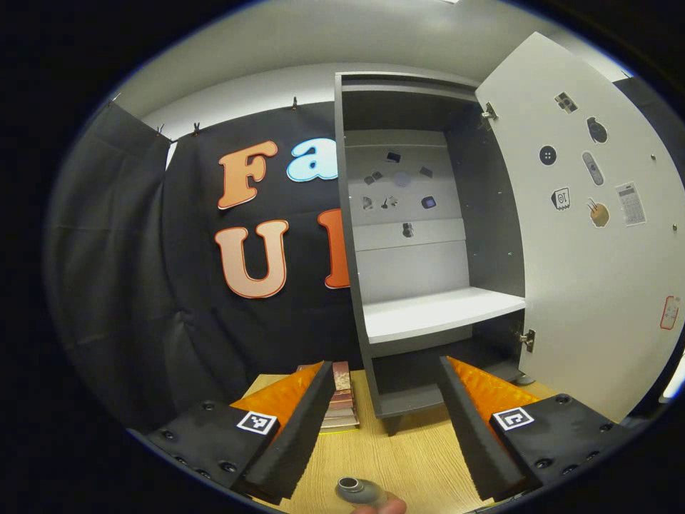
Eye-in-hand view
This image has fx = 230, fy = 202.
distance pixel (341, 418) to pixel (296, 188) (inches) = 34.1
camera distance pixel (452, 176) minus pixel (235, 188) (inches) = -7.3
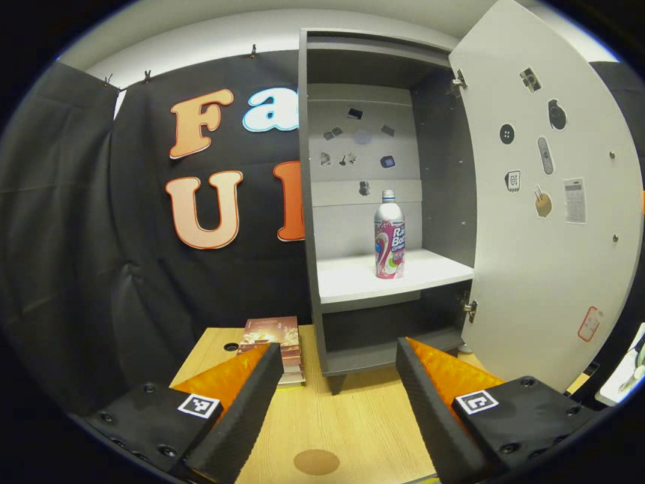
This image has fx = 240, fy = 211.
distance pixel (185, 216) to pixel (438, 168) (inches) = 11.3
